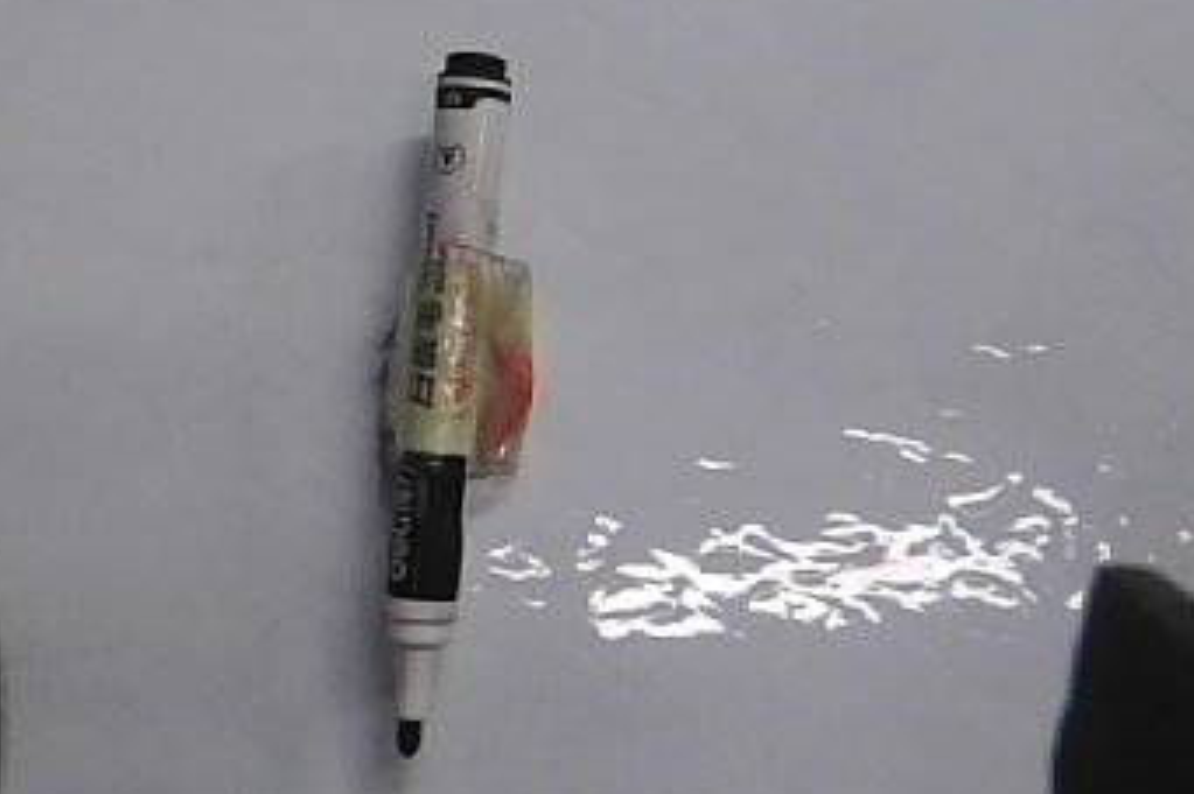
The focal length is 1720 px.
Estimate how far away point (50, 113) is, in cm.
36.4
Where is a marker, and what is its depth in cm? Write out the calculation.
Pixel: (435, 351)
Endpoints: (399, 746), (469, 54)
Apparent size = sqrt((469 - 399)^2 + (746 - 54)^2) = 696 px
Physical size ≈ 13.5 cm
Depth = focal length * physical size / apparent size = 1720 * 13.5 / 696 = 33.4 cm
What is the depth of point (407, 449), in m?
0.334
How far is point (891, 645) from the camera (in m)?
0.358
